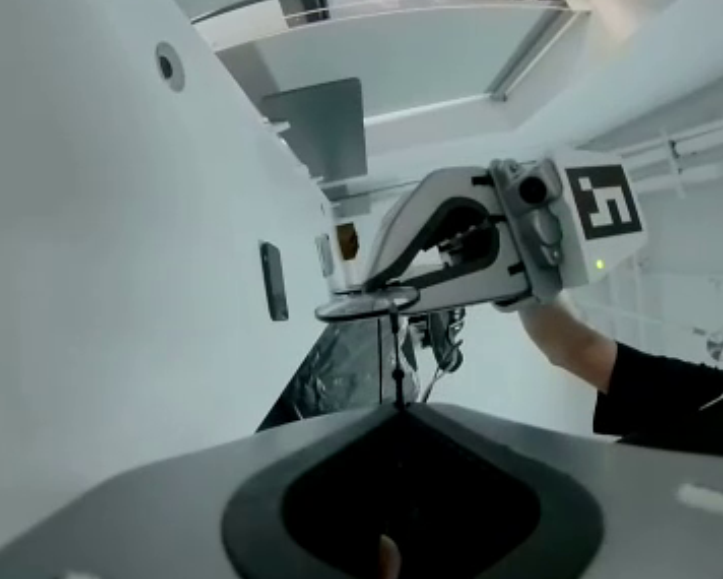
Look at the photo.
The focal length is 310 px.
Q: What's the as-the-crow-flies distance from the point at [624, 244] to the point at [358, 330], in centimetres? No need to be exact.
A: 115
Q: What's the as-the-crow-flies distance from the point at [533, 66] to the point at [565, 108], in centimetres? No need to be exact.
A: 26
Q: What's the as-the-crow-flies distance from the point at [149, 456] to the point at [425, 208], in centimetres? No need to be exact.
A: 28
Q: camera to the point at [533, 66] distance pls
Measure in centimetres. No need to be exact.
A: 93
